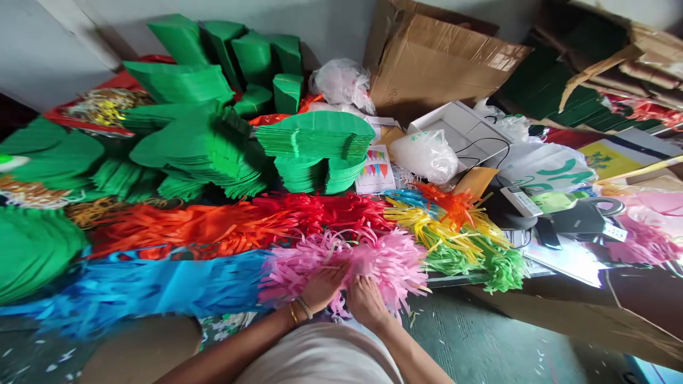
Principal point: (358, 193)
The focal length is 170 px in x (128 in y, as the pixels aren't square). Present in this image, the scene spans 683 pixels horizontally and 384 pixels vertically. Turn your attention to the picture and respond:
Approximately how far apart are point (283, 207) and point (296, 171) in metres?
0.159

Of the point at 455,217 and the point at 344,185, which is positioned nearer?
the point at 344,185

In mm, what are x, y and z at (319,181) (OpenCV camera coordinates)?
(-125, -50, 534)

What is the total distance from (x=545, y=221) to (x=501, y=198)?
1.213 ft

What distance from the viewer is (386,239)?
489 millimetres

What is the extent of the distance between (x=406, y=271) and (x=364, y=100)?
2.697 ft

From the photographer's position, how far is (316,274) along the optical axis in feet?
1.348

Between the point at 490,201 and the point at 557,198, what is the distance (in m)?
0.223

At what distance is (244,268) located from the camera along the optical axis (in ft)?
1.366

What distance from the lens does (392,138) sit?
0.716 meters

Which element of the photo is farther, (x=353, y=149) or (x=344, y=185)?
(x=344, y=185)

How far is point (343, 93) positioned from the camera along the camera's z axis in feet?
2.119

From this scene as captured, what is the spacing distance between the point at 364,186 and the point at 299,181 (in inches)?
8.94

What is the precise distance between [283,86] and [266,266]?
812 mm

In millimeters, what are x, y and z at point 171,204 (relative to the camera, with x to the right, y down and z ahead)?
(-532, 42, 475)

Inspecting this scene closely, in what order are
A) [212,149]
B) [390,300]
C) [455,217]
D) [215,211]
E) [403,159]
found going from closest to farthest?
[212,149] < [390,300] < [215,211] < [455,217] < [403,159]

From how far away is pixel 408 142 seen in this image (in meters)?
0.635

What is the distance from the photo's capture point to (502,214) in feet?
1.986

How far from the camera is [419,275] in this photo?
0.489 m

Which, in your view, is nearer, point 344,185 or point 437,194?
point 344,185

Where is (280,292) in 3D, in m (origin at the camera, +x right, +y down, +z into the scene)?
(-0.186, 0.314, 0.399)

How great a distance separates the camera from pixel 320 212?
50.9cm

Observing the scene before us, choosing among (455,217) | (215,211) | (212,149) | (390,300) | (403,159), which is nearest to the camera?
(212,149)
